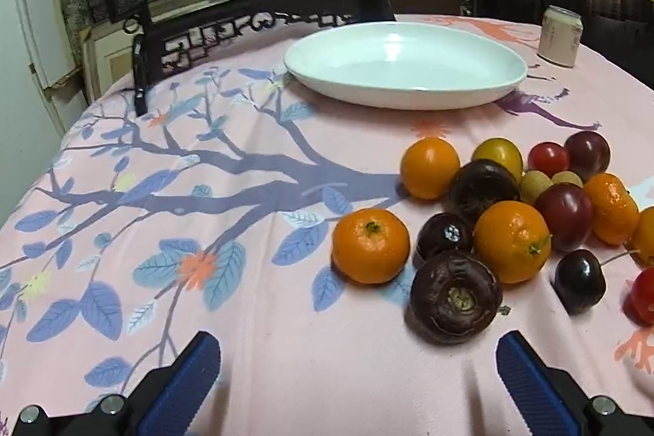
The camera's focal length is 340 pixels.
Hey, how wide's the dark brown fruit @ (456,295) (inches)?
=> Around 1.6 inches.
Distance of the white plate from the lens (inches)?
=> Around 13.8 inches.
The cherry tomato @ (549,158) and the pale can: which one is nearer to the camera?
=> The cherry tomato.
